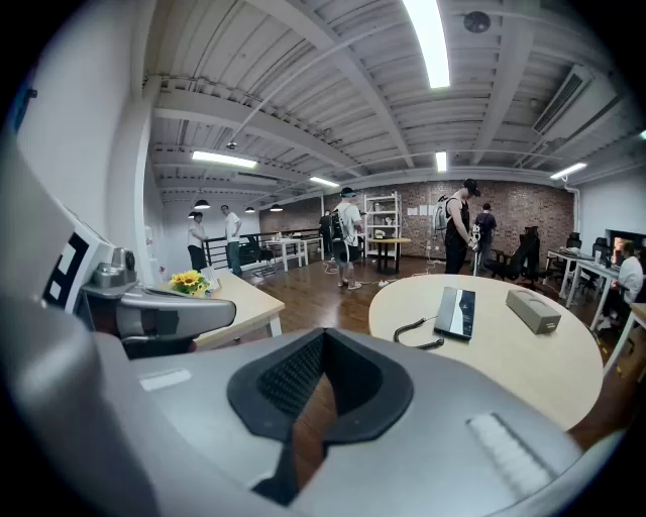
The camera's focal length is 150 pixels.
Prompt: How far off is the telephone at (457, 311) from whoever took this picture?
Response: approx. 38 centimeters

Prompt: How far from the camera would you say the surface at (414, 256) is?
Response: approx. 434 centimeters

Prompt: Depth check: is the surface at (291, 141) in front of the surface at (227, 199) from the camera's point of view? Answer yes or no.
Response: yes

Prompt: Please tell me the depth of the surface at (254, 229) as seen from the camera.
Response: approx. 561 centimeters

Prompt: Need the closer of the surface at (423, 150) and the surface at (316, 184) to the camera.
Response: the surface at (423, 150)

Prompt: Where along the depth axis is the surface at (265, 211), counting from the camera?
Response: approx. 593 centimeters

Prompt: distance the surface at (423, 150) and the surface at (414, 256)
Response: approx. 302 centimeters

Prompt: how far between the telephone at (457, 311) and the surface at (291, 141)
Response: approx. 307 centimeters

